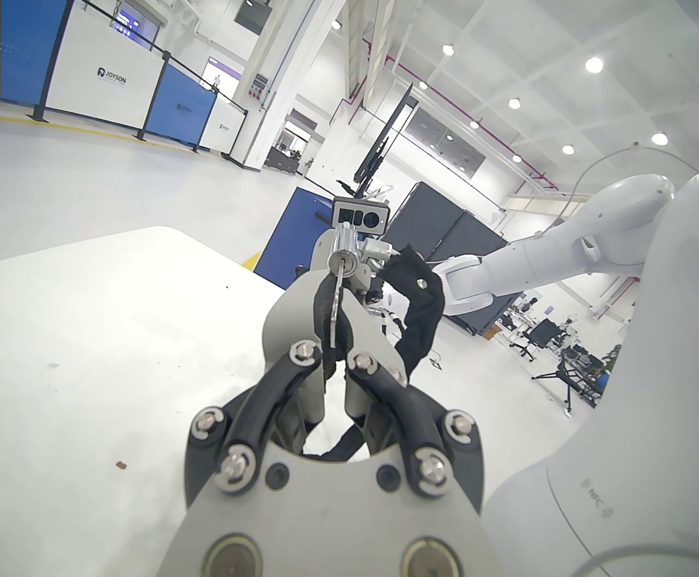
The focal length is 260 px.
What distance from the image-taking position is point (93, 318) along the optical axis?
0.33m

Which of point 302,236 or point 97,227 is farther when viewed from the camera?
point 97,227

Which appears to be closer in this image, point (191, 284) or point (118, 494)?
point (118, 494)

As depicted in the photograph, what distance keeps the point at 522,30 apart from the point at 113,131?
21.798 ft

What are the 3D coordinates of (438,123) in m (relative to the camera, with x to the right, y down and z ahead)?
(2.846, -4.614, 6.917)

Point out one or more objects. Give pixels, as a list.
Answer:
- key (333, 319)
- keyhole (342, 261)

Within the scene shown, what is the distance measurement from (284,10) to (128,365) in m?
6.88

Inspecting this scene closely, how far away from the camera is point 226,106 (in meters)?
4.80

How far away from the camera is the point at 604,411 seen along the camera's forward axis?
0.884 feet

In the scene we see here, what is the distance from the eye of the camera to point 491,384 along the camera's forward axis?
132.72 inches

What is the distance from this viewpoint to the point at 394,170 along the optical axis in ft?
23.35

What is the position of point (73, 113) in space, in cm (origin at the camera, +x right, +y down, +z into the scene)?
(-273.7, -188.2, 245.6)

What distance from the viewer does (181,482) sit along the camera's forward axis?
0.789 feet

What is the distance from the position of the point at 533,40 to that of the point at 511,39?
41.1 cm

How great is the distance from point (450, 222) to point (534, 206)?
459.7 centimetres

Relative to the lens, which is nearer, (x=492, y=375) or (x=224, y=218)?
(x=224, y=218)

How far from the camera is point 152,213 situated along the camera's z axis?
201.6 cm

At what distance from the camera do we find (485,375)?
3.56m
